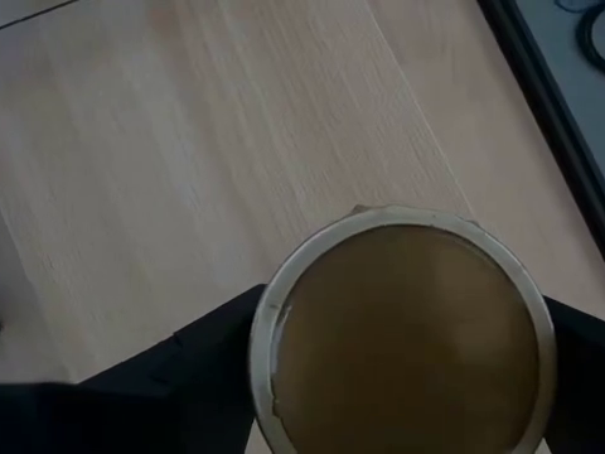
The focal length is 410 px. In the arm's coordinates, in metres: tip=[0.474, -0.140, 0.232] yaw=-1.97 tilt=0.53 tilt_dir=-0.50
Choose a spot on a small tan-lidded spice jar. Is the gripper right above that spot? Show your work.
Small tan-lidded spice jar: at (403, 331)
Where the gripper would land: (387, 297)
Gap right in the image: about -0.001 m
Gap up in the image: about -0.007 m
Image right, in the arm's axes = (cos(yaw), sin(yaw)) = (cos(-1.97), sin(-1.97)) = (-0.389, -0.921)
Image up, in the arm's axes = (-sin(yaw), cos(yaw)) = (0.921, -0.389)
Move = gap right * image right + gap up * image up = -0.001 * (-0.389, -0.921) + (-0.007) * (0.921, -0.389) = (-0.006, 0.004) m
New position = tip + move = (0.474, -0.140) + (-0.006, 0.004) = (0.468, -0.136) m
Length of the move = sqrt((-0.006)^2 + 0.004^2) = 0.007 m
Lined up (within 0.02 m)? 0.007 < 0.02, so yes
